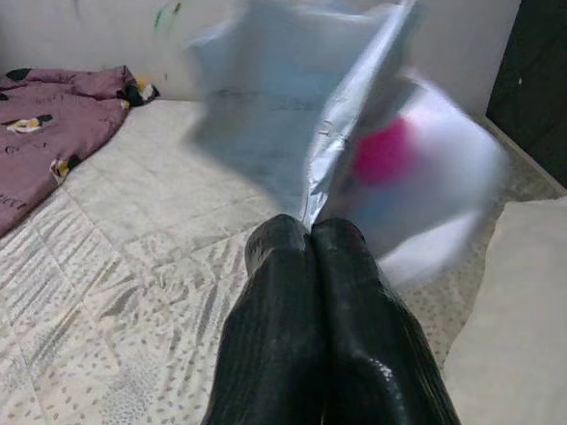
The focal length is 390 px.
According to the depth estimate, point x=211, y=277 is 26 in from the camera.
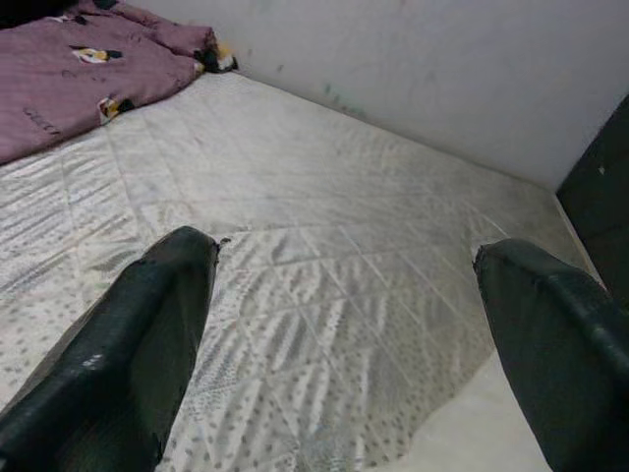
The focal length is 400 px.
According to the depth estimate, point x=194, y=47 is 49 in from the camera.
